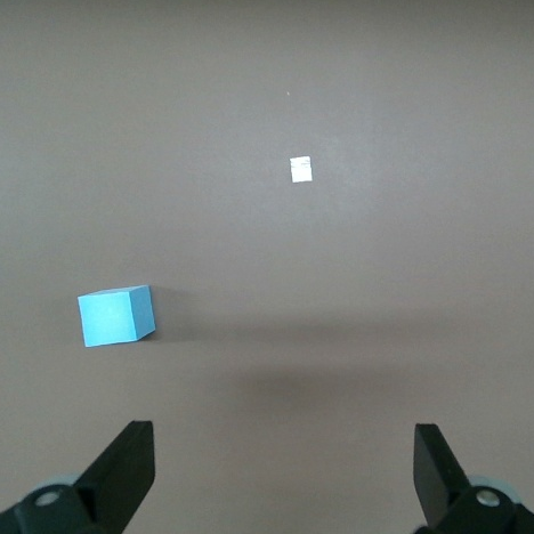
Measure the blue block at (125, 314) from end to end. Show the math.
Physical size: about 7.9 cm
Opposite edges: (82, 321), (152, 310)
Apparent size = sqrt((152 - 82)^2 + (321 - 310)^2) = 71 px
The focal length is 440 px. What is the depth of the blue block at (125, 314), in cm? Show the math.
Distance = focal length * physical size / apparent size = 440 * 7.9 / 71 = 49.0 cm
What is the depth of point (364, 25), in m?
0.522
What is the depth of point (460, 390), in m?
0.569
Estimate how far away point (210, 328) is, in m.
0.567
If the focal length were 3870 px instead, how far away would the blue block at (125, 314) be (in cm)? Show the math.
Distance = focal length * physical size / apparent size = 3870 * 7.9 / 71 = 430.6 cm
